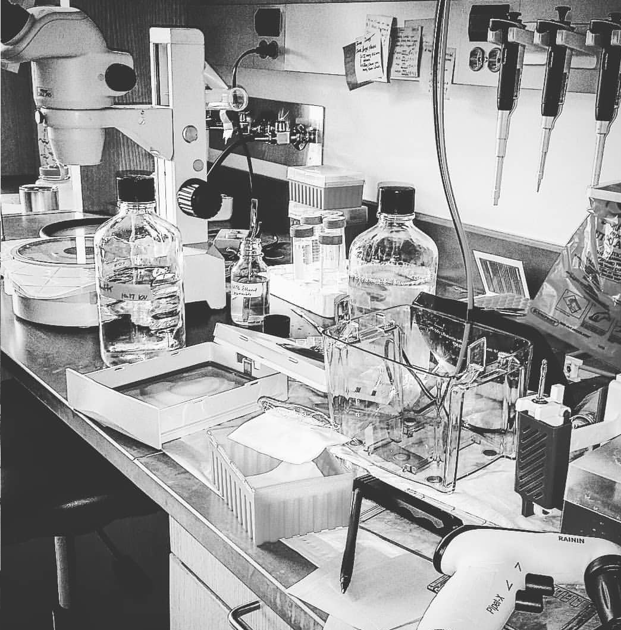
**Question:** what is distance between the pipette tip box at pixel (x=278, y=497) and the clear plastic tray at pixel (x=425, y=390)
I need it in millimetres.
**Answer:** It's about 160 millimetres.

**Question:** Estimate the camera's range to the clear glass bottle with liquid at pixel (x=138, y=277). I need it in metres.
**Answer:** Roughly 1.305 metres.

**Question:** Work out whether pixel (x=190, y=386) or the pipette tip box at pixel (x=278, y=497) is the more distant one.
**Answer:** That would be pixel (x=190, y=386).

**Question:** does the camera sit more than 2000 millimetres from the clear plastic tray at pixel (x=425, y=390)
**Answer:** No

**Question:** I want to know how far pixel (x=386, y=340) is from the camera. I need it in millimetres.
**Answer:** It's roughly 1127 millimetres from the lens.

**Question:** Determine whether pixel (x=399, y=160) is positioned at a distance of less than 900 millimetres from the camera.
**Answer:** No

